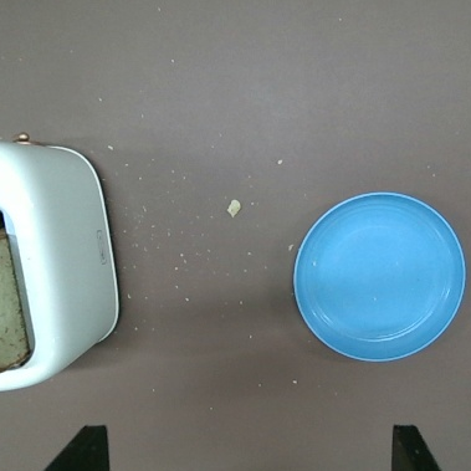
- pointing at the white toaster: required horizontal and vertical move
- left 0.194 meters, then up 0.054 meters
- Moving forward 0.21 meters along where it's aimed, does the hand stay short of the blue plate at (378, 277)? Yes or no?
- yes
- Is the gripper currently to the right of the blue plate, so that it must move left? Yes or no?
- no
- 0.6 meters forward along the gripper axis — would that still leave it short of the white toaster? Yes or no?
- no
